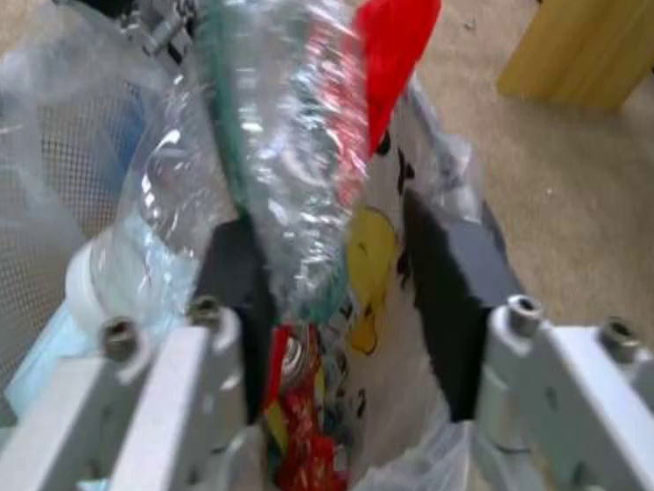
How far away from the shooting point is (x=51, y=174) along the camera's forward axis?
201 millimetres

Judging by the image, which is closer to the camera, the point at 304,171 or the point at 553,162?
the point at 304,171

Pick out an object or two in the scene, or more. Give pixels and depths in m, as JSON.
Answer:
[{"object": "bin", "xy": [22, 244], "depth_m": 0.196}]

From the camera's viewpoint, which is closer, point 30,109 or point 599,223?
point 30,109

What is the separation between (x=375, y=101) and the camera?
0.517ft

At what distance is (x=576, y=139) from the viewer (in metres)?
0.960

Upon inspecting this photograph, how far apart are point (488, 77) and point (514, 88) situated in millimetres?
61

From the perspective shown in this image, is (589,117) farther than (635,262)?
Yes

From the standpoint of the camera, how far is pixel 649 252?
0.844m

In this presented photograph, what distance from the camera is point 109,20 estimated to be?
0.604 ft

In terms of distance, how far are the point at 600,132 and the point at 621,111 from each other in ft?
0.480

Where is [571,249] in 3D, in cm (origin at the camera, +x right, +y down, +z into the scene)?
(43.9, 0.4, 77.7)

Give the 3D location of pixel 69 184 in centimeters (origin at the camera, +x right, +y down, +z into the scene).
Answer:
(-13.1, -2.3, 21.0)

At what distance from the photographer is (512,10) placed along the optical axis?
1.180m

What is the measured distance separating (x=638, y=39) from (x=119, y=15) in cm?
112.4

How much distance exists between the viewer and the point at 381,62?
156 millimetres

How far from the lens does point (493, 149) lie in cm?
84.8

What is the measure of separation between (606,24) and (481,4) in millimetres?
331
